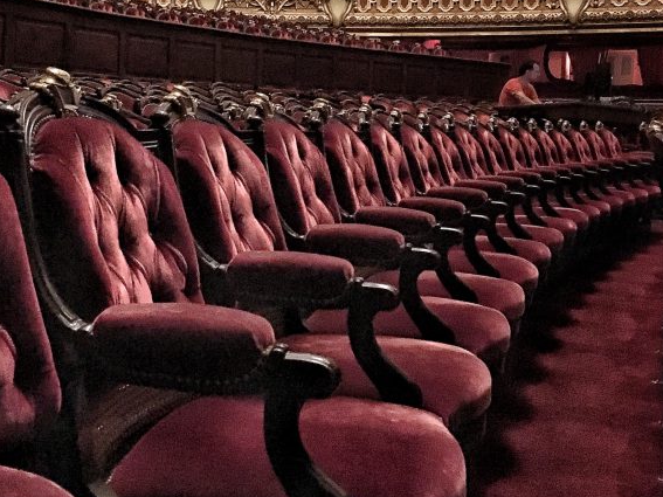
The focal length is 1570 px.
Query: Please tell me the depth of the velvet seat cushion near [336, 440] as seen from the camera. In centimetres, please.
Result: About 229.3 centimetres
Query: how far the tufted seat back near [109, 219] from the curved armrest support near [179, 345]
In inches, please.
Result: About 16.1 inches
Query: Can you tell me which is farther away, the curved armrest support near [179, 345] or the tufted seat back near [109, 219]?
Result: The tufted seat back
